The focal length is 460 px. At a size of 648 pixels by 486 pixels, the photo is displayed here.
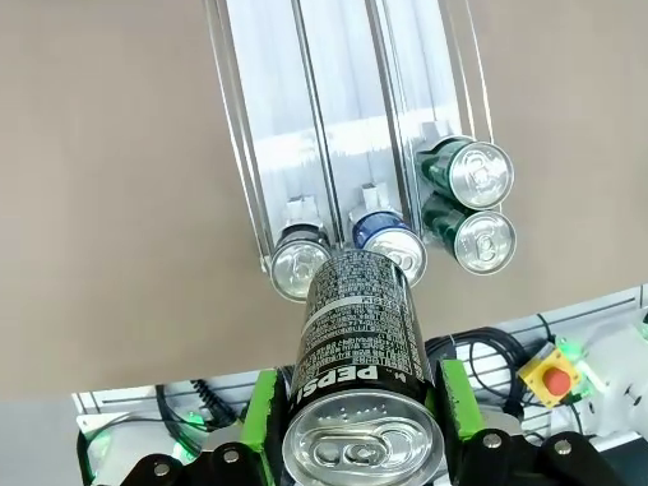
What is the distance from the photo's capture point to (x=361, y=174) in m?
0.466

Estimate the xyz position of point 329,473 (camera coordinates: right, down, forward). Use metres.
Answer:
(0.002, 0.070, 0.128)

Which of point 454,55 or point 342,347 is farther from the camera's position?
point 454,55

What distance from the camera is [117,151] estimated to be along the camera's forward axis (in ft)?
1.520

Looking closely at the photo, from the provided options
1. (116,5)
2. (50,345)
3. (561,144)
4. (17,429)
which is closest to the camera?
(116,5)

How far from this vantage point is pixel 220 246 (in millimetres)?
490

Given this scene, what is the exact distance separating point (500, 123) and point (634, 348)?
0.440 m

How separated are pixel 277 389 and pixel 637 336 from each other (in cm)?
73.2

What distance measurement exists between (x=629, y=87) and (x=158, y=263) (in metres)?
0.592

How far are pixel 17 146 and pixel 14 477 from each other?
211.3cm

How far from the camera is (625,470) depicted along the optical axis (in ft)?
2.207

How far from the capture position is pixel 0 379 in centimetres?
53.1

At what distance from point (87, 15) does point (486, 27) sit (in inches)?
17.15

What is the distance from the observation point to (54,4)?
420mm

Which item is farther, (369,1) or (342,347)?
(369,1)

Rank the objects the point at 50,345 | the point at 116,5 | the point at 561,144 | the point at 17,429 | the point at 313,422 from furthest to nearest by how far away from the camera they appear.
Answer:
the point at 17,429 > the point at 50,345 > the point at 561,144 > the point at 116,5 > the point at 313,422

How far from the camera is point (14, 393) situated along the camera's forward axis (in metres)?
0.536

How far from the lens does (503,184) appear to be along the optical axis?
0.336 metres

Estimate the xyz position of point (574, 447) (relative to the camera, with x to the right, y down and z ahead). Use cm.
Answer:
(5.9, 4.7, 9.0)

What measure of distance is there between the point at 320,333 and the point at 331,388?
0.111 feet

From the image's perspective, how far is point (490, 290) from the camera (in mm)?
506

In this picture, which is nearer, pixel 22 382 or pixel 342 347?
pixel 342 347

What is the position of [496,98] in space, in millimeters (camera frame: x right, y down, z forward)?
(184, -156, 456)
